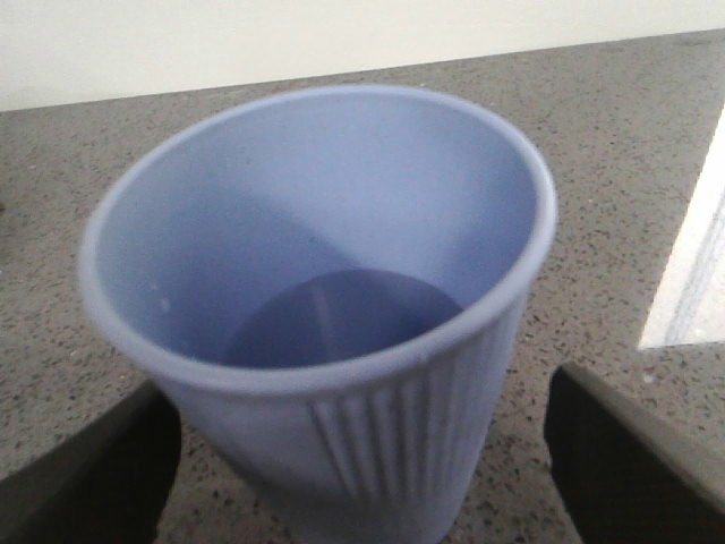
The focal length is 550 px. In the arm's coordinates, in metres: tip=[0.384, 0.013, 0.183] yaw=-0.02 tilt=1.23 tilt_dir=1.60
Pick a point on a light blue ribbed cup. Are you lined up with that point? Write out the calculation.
Light blue ribbed cup: at (292, 187)
Spot straight below the gripper: (399, 538)
Error right in the image ≈ -0.014 m
Error up in the image ≈ 0.048 m
Image right, in the arm's axes = (cos(yaw), sin(yaw)) = (cos(-0.02), sin(-0.02)) = (1.000, -0.020)
Image up, in the arm's axes = (-sin(yaw), cos(yaw)) = (0.020, 1.000)
Move = error right × image right + error up × image up = -0.014 × (1.000, -0.020) + 0.048 × (0.020, 1.000) = (-0.013, 0.048) m
Goal = tip + move = (0.384, 0.013) + (-0.013, 0.048) = (0.371, 0.061) m
Length of the move = √((-0.013)² + 0.048²) = 0.050 m
Lined up (within 0.02 m)? 0.050 ≥ 0.02, so no
